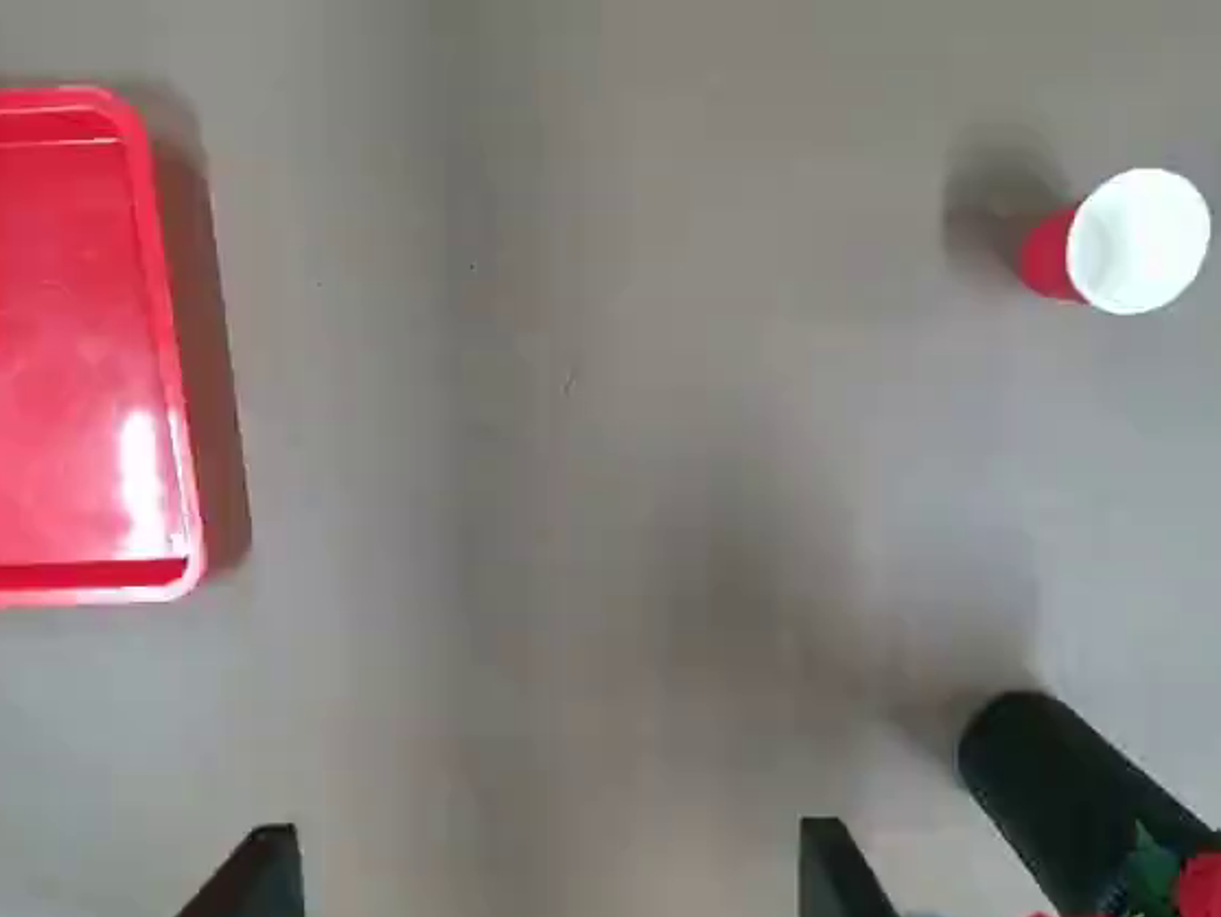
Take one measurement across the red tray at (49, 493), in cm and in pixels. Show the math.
Real size ~ 33.3 cm
Edges: (53, 90), (53, 602)
Apparent size = 602 - 90 = 512 px
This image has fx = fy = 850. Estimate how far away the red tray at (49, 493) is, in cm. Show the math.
Depth = focal length * real size / apparent size = 850 * 33.3 / 512 = 55.3 cm
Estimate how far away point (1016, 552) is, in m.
0.590
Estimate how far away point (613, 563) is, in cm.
60.2
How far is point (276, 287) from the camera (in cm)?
56.9
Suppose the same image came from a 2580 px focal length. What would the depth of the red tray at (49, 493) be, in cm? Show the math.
Depth = focal length * real size / apparent size = 2580 * 33.3 / 512 = 167.8 cm
